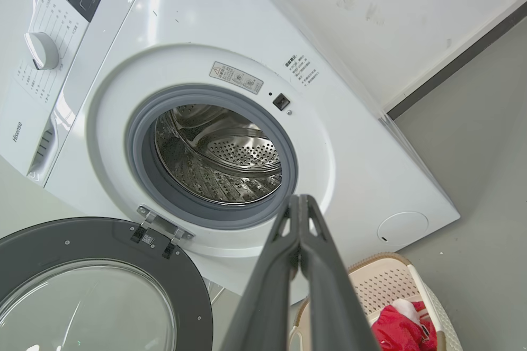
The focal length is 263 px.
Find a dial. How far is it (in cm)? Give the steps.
Position in the image: (43, 50)
Edges: (31, 54), (55, 44)
Span in pixels = √((55 − 31)² + (54 − 44)²) = 26 px
Actual span ≈ 3.8 cm
Distance from the camera = focal length × actual span / span in pixels = 263 × 3.8 / 26 = 38.4 cm
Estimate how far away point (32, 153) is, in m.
0.513
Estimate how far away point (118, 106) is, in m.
0.459
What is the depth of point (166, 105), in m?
0.449
